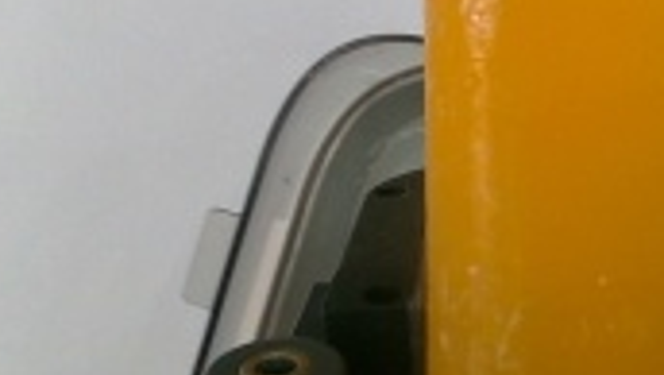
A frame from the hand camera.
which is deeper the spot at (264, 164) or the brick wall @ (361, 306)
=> I can't find the brick wall in this picture.
